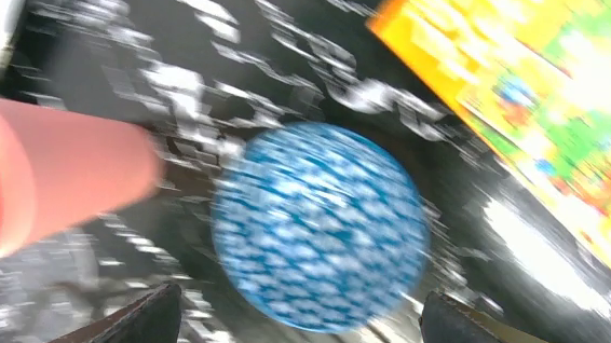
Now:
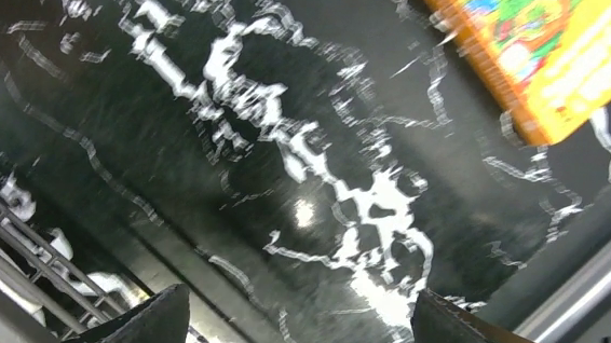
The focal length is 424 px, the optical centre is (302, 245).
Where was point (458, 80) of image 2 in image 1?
[526, 214]
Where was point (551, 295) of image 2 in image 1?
out of view
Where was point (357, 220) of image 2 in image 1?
hidden
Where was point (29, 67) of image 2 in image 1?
[196, 223]
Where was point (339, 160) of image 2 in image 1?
[415, 283]
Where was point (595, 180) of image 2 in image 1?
out of view
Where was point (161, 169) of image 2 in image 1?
hidden
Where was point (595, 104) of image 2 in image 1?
out of view
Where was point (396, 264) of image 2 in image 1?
out of view
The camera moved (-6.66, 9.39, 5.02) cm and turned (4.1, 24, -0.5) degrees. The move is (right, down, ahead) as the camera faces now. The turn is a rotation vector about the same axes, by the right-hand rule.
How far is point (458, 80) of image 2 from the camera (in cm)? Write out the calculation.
Match in image 1: (526, 214)
Lens distortion: small
Without the rotation = (526, 214) rotated by (-4.1, -24, 0.5) degrees = (330, 248)
Disparity in y = 248 - 80 = 168 px
Pixels from centre = 248 - 245 = 3 px
Depth = (focal length * move down - pixels from centre * move ahead) / disparity = (424 * 9.39 - 3 * 5.02) / 168 = (3981.36 - 15.06) / 168 = 3966.3 / 168 = 23.6 cm
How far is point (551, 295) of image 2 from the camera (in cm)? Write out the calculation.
Match in image 1: out of view, so can't triangulate
Depth by eye: about 27.9 cm
